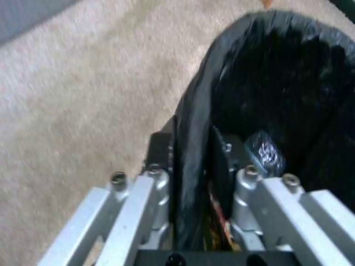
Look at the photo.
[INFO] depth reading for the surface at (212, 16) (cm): 55
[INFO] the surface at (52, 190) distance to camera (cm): 30
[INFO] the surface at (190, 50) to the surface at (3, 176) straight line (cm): 43
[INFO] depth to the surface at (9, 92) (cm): 32
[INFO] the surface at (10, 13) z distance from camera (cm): 32
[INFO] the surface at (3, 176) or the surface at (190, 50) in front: surface at (3, 176)
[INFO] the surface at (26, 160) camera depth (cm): 30
